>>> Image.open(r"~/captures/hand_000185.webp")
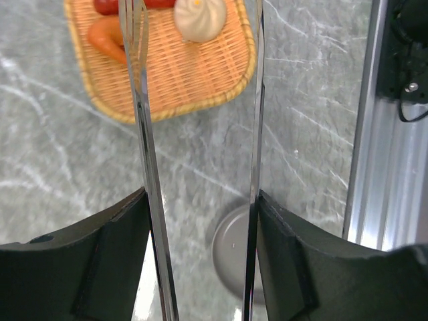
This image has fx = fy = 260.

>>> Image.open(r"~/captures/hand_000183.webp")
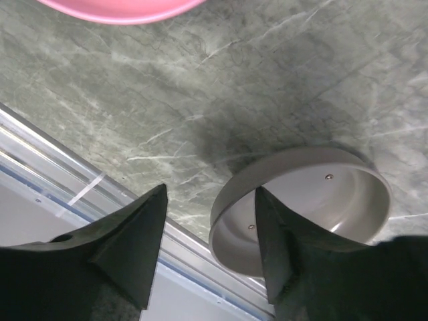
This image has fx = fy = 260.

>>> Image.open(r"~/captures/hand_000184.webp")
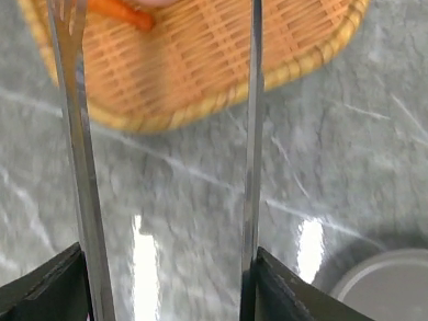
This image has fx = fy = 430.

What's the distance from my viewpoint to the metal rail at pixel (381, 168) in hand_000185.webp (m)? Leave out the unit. 0.332
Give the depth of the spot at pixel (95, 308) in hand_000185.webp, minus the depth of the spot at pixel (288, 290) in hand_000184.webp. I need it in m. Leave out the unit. -0.020
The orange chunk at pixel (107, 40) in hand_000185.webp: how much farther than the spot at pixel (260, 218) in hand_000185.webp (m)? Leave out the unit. 0.163
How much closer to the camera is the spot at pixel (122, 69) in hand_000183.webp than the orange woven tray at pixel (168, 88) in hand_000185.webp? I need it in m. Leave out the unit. 0.159
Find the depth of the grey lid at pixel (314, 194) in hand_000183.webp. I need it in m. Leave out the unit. 0.176
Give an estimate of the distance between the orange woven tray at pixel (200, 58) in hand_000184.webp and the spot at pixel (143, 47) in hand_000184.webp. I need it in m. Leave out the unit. 0.035
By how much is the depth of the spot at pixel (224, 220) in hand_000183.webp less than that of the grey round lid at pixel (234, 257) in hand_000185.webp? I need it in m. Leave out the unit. 0.145
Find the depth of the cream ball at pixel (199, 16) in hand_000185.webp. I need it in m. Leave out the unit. 0.279
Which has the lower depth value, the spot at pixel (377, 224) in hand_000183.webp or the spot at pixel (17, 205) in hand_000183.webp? spot at pixel (377, 224) in hand_000183.webp
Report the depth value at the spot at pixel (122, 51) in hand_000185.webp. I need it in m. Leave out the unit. 0.294
